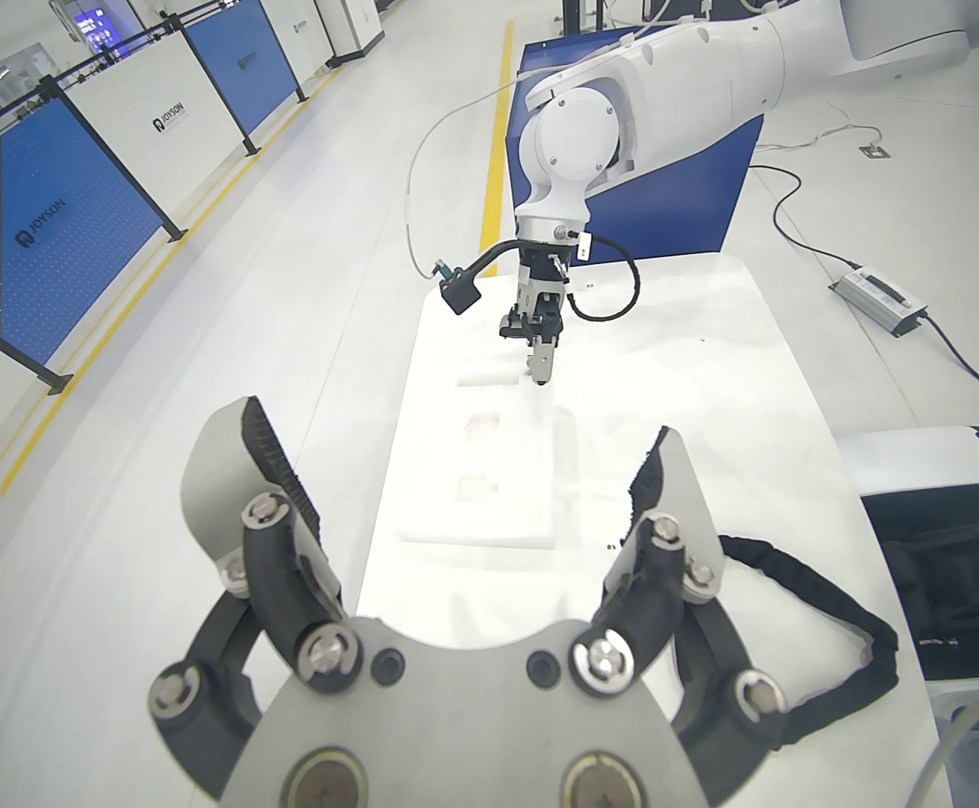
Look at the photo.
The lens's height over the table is 46.7 cm.
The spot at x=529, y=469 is 3.5 cm above the table.
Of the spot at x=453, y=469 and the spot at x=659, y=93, the spot at x=453, y=469 is lower.
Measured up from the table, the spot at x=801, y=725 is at 1.8 cm.
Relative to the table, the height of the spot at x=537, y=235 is 25.2 cm.
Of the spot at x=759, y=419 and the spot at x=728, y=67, the spot at x=759, y=419 is lower.
